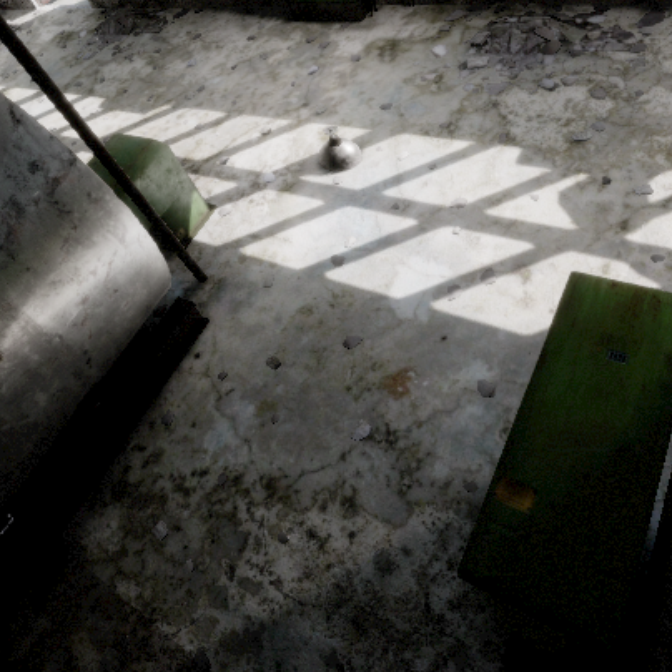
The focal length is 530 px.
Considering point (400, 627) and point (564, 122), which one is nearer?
point (400, 627)

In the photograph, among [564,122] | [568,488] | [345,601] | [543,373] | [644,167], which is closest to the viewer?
[568,488]

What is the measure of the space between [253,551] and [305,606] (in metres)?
0.63

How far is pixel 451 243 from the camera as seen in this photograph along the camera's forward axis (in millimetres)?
5736

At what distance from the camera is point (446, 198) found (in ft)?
19.9

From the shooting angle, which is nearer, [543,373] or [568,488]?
[568,488]

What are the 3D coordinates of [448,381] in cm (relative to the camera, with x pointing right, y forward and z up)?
(103, 496, -40)

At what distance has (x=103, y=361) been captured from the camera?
4.95 meters

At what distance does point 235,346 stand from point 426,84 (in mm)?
4595

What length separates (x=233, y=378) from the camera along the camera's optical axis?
564 centimetres

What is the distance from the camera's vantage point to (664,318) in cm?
216

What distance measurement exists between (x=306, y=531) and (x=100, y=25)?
11975 mm

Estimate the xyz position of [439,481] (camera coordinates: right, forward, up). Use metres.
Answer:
(0.86, 4.54, -1.18)

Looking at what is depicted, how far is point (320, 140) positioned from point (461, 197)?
2.37 m

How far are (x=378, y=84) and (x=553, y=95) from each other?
2.47 metres

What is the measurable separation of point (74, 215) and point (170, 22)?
8.91 meters

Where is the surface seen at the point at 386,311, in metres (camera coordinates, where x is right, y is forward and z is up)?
(0.52, 5.53, 0.27)

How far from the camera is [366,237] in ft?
20.1

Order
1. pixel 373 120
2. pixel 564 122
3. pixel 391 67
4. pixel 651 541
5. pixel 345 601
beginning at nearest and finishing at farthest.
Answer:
1. pixel 651 541
2. pixel 345 601
3. pixel 564 122
4. pixel 373 120
5. pixel 391 67

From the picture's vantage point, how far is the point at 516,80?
22.2ft

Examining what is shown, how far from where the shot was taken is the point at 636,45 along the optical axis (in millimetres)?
6443

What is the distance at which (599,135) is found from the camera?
5.92m
